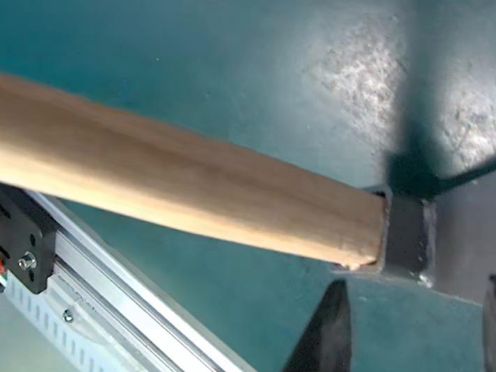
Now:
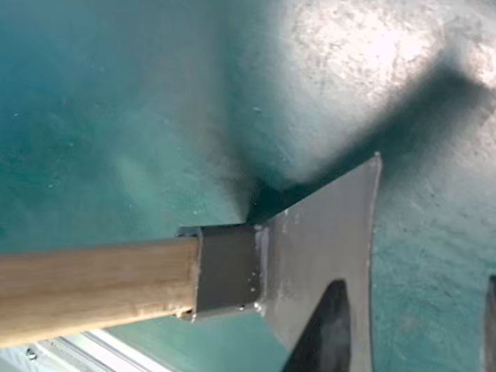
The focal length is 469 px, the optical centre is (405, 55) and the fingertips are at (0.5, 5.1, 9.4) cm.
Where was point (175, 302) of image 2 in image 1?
[367, 247]
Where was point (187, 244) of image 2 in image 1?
[374, 199]
